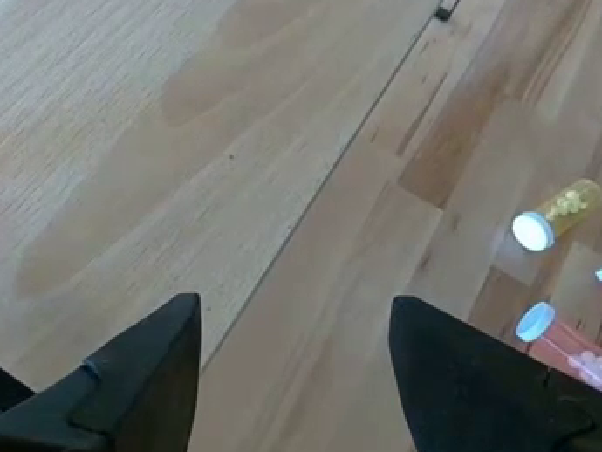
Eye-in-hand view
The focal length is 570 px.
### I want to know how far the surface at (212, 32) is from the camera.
Approximately 249 mm.

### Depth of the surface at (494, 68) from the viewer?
That's 455 mm.

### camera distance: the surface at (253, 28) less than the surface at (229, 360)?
Yes.

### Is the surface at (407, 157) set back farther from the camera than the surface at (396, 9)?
Yes.

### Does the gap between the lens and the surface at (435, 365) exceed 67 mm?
Yes.

